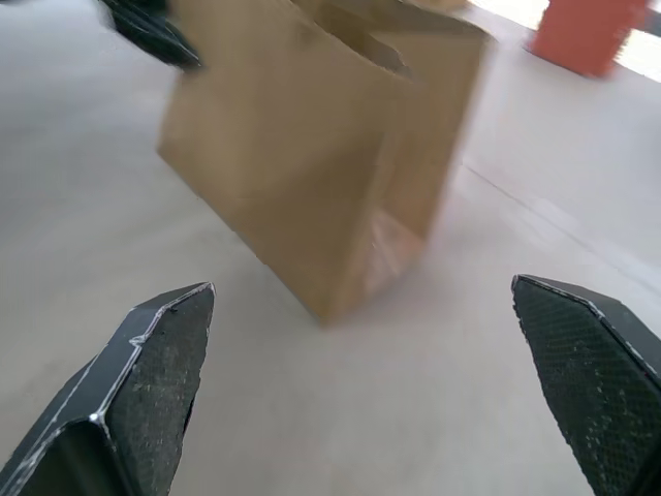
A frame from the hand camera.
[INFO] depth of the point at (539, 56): 21 in
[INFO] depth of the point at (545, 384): 3 in
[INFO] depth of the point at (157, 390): 3 in
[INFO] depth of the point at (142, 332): 3 in
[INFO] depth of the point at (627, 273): 11 in
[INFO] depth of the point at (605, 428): 3 in
